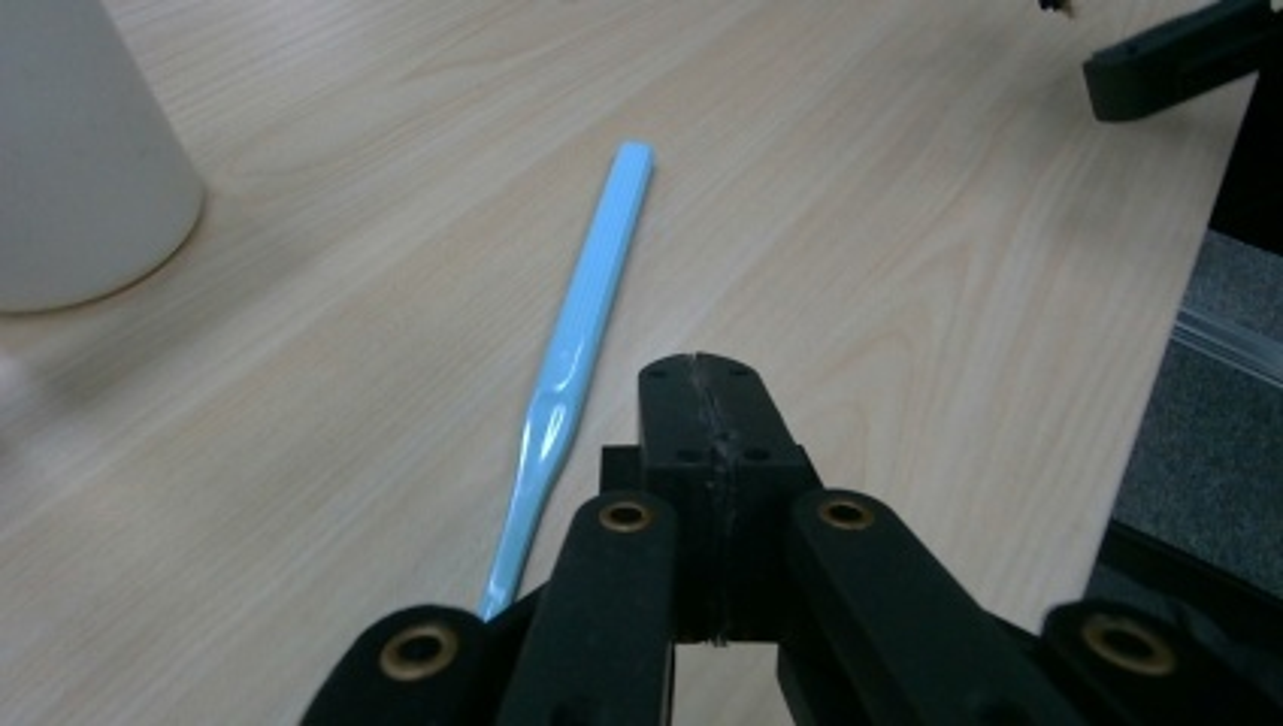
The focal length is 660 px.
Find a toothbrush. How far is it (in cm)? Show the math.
Position in the image: (585, 319)
Edge pixels: (540, 373), (589, 388)
Apparent size = sqrt((589 - 540)^2 + (388 - 373)^2) = 51 px
True size ≈ 1.3 cm
Depth = focal length * true size / apparent size = 660 * 1.3 / 51 = 16.8 cm
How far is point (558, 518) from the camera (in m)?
0.148
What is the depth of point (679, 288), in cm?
19.2
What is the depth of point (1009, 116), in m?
0.262
